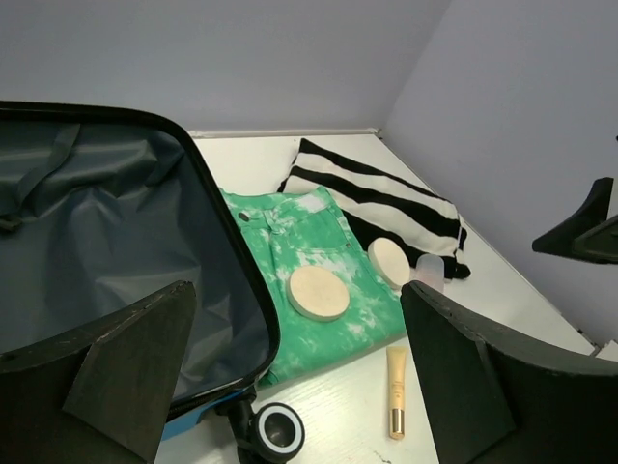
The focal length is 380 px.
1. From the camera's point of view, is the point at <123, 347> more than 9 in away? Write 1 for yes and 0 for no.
0
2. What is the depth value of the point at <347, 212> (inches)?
Looks like 26.5 in.
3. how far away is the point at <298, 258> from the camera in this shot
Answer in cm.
Close to 56.3 cm.
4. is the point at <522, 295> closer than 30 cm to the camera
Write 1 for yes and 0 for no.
0
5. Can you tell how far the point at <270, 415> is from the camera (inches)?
Somewhere near 14.7 in.
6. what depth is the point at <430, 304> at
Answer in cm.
Depth: 11.0 cm.
